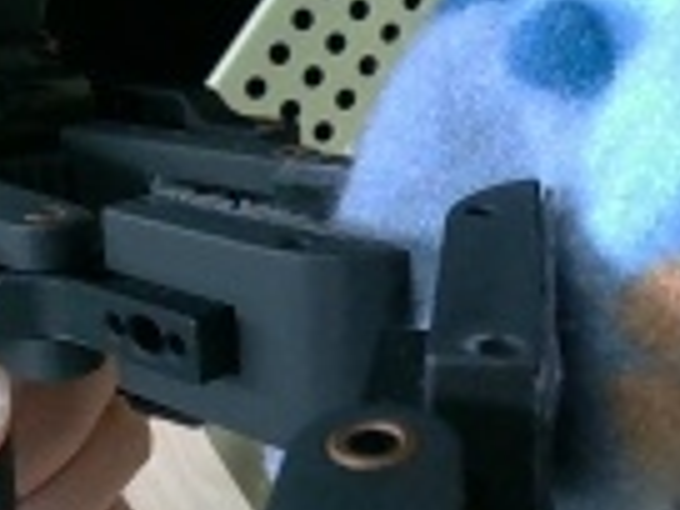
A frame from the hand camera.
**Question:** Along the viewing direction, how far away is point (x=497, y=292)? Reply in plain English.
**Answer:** The camera sees point (x=497, y=292) at a depth of 8.0 cm.

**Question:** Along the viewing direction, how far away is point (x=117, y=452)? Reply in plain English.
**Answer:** The camera sees point (x=117, y=452) at a depth of 20.9 cm.

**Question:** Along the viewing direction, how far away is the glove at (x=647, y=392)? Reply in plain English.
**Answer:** The camera sees the glove at (x=647, y=392) at a depth of 8.8 cm.

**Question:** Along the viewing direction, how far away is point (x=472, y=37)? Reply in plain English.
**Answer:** The camera sees point (x=472, y=37) at a depth of 12.0 cm.

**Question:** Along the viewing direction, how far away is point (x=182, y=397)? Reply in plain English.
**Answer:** The camera sees point (x=182, y=397) at a depth of 13.3 cm.

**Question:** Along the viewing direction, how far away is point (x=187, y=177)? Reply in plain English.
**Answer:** The camera sees point (x=187, y=177) at a depth of 17.6 cm.

